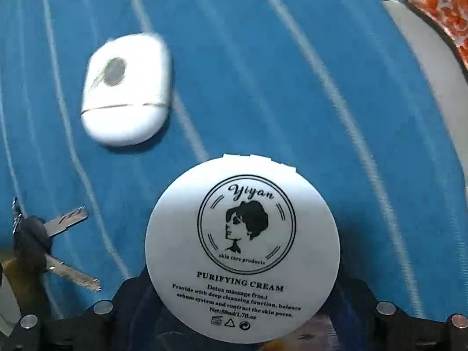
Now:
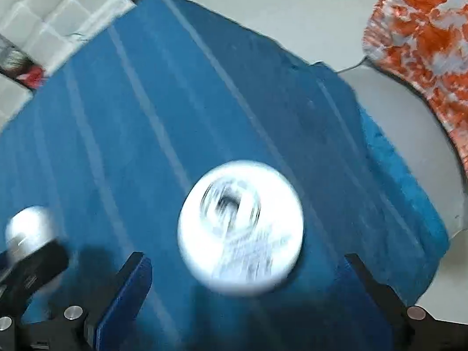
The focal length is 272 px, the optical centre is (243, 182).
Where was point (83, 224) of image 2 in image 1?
hidden
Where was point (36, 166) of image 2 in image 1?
[36, 18]
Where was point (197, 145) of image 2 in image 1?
out of view
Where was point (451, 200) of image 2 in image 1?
out of view
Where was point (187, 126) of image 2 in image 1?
out of view
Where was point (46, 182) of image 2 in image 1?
[47, 31]
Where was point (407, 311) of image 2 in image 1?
on the gripper
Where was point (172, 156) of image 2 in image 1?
out of view
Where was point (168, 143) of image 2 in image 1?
out of view
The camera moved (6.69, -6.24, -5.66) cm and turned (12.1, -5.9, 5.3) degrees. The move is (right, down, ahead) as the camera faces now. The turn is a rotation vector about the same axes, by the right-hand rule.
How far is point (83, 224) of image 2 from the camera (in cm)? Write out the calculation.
Same point in image 1: hidden, so can't triangulate
Depth by eye ≈ 20.1 cm
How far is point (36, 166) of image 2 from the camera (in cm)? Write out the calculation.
Same point in image 1: (36, 18)
Lens distortion: too large to triangulate
Depth by eye ≈ 22.9 cm
